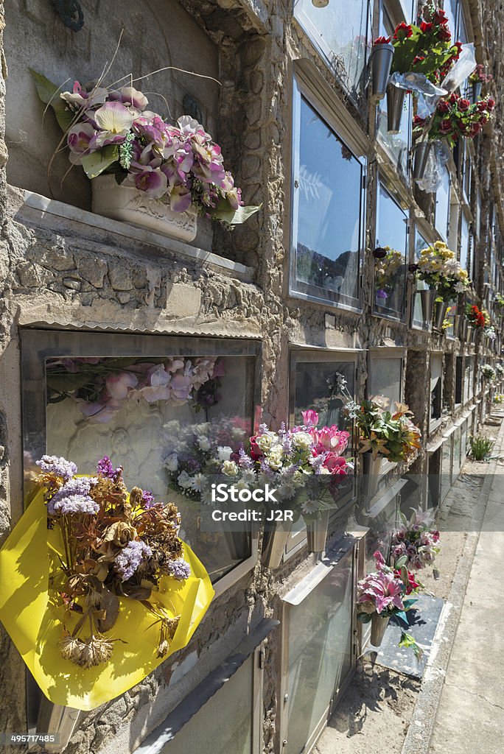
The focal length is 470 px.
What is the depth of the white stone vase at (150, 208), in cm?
139.6
